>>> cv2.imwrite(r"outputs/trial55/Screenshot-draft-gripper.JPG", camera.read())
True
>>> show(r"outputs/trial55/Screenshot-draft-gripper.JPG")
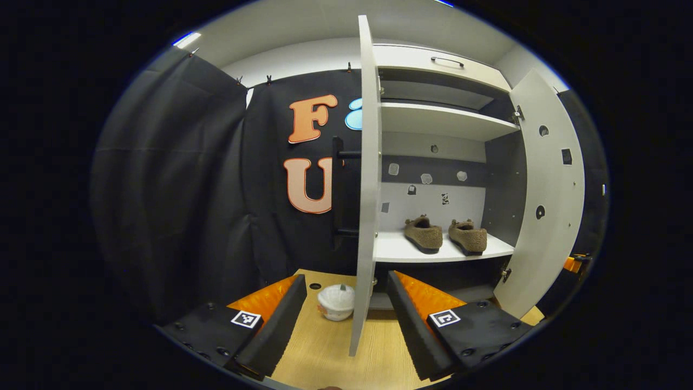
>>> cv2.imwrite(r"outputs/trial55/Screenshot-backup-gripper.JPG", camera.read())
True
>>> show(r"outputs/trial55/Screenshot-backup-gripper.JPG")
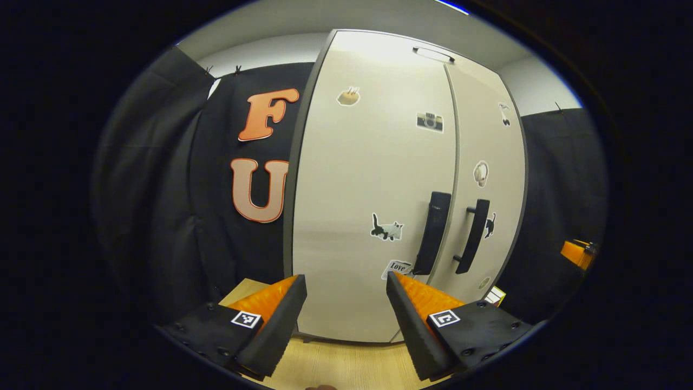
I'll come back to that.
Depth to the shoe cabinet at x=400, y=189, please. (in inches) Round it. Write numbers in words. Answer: Twelve inches
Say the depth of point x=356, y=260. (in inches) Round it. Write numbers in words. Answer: Thirteen inches
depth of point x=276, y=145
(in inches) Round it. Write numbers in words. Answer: Twenty-eight inches
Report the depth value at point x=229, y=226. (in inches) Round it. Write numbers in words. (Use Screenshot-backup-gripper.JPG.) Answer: Twenty-nine inches
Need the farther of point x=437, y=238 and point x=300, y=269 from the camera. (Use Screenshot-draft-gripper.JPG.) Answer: Point x=300, y=269
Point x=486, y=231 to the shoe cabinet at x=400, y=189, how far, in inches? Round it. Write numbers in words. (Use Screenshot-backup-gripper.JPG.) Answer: Eleven inches
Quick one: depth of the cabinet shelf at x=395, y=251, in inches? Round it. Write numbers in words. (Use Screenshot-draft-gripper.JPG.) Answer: Eighteen inches
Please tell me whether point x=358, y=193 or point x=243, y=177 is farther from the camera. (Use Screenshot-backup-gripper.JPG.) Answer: Point x=243, y=177
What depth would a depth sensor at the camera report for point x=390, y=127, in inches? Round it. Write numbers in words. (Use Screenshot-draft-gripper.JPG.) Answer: Twenty-three inches
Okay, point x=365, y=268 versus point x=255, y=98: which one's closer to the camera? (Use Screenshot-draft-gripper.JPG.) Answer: Point x=365, y=268
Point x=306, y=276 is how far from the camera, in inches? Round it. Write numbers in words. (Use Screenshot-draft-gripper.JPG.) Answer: Thirty-two inches
